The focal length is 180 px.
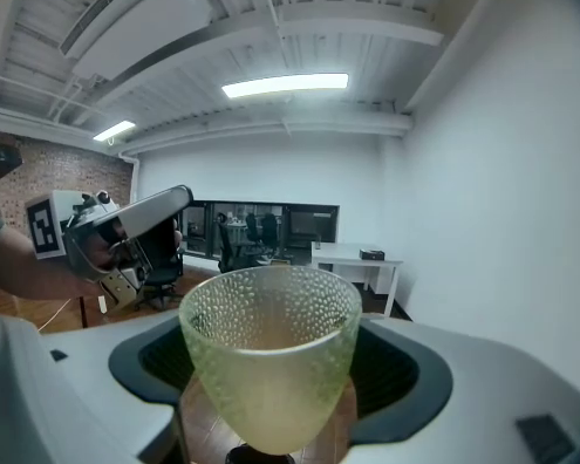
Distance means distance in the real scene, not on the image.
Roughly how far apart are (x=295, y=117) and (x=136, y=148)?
2.673 metres

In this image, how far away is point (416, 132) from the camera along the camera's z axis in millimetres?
1415

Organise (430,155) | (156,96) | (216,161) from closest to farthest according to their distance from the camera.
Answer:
(430,155) < (156,96) < (216,161)

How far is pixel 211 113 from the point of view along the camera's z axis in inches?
86.77

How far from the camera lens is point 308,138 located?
2.275 m

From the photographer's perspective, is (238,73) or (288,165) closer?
(238,73)

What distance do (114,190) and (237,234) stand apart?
2.751 m

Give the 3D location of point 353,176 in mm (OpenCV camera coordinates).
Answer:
(838, -721, 2227)

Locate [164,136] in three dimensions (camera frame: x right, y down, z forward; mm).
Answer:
(-1796, -1389, 1999)

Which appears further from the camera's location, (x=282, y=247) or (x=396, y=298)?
(x=282, y=247)

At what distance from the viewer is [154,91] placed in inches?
56.66

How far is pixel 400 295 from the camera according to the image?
177.5 cm

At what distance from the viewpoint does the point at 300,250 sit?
9.090 feet

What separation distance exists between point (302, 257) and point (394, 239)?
133.3 cm

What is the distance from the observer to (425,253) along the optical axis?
1.363 metres

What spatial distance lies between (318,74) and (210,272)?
2842 millimetres

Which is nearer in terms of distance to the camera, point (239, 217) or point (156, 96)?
point (156, 96)

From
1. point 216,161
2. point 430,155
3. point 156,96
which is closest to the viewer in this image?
point 430,155

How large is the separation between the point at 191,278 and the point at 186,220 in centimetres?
119.3

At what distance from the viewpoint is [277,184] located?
8.009 feet

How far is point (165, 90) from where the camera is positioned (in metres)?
1.486

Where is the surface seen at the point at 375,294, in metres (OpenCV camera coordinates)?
(1.044, 0.760, 2.027)

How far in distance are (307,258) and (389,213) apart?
4.391ft
